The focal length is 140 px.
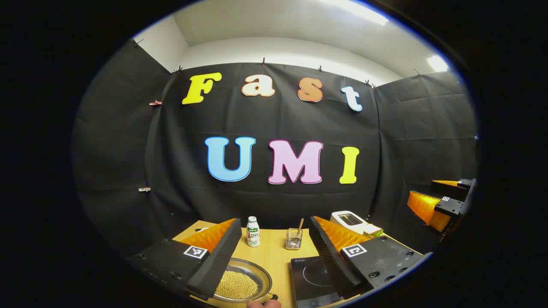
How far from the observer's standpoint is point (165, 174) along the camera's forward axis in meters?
0.75

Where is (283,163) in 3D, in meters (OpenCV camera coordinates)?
(0.062, 0.050, 0.833)

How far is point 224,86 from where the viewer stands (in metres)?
0.82

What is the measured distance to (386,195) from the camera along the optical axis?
706mm

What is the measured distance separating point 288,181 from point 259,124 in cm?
43.8

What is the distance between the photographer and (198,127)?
805mm

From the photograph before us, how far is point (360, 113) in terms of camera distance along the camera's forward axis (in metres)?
0.86

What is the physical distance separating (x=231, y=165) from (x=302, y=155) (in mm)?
447

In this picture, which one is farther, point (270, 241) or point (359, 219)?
point (270, 241)

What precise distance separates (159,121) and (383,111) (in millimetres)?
1827

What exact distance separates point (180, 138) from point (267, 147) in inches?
24.21

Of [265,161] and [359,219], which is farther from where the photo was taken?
[265,161]

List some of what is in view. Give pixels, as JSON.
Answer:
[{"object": "pot", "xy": [244, 282]}]

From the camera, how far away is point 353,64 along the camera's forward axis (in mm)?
946

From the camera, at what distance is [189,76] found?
0.81m

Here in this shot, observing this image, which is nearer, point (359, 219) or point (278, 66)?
point (359, 219)

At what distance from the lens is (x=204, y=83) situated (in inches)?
31.84

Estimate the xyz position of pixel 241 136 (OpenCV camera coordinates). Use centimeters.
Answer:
(-19.9, -14.1, 82.1)
